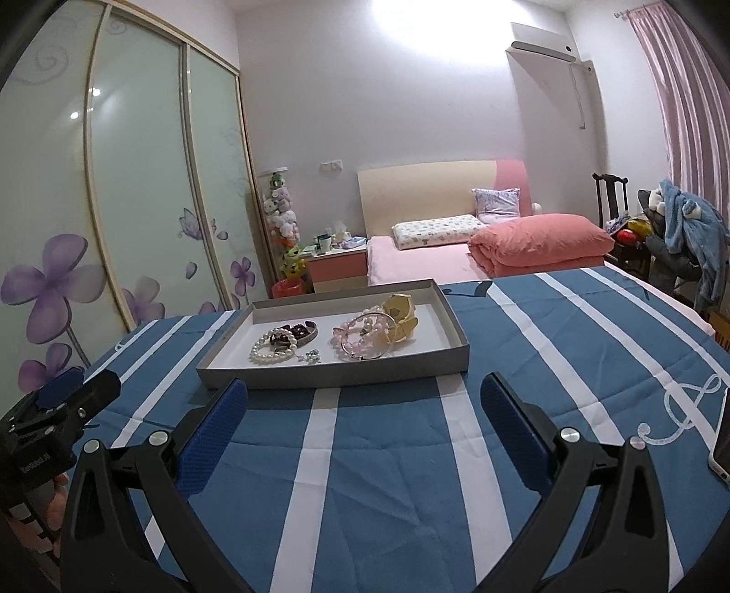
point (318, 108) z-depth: 195.3 centimeters
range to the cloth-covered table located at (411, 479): 18.0 centimeters
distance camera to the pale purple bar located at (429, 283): Not found
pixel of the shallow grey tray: (329, 374)
